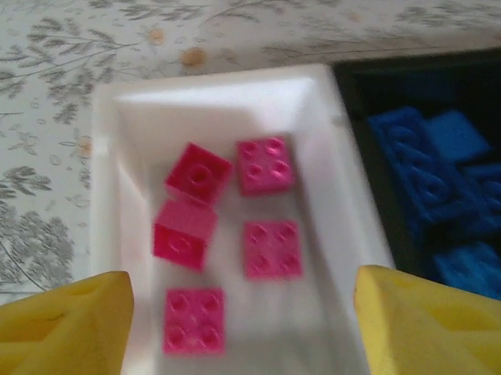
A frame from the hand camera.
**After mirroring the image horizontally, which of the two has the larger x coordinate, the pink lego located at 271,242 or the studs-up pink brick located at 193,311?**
the studs-up pink brick

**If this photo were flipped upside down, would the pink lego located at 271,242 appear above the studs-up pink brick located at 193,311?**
no

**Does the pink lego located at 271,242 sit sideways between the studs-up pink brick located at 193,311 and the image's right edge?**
yes

